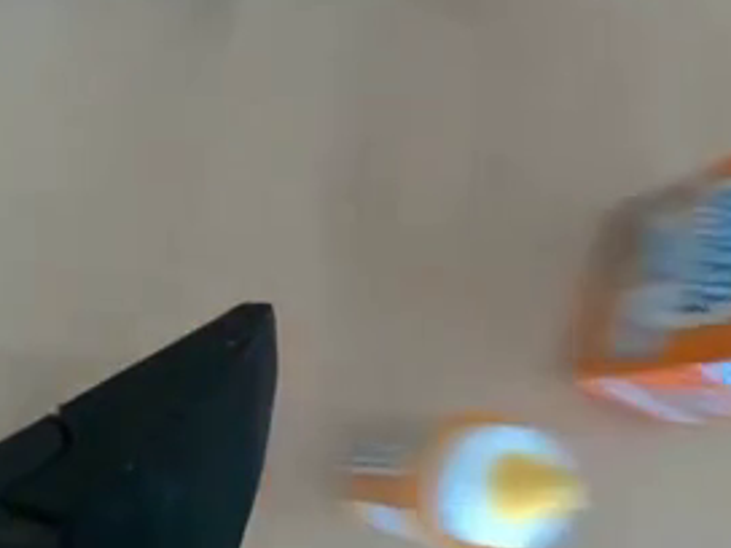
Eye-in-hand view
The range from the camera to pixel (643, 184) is 0.333 m.
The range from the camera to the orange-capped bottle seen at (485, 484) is 0.195 m.
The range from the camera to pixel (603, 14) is 0.343 m.
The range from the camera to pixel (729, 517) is 0.316 m.
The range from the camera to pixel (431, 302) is 0.303 m.
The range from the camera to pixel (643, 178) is 0.333 m.
